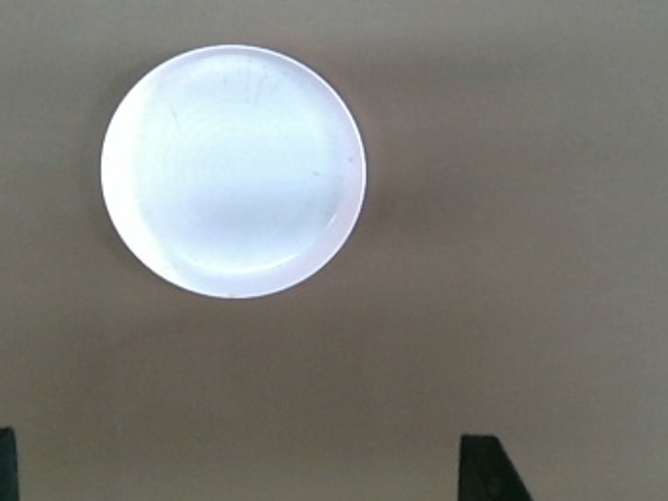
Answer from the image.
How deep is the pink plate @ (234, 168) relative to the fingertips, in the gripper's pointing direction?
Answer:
38.7 cm.
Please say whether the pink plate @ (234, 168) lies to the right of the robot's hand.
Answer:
Nope.
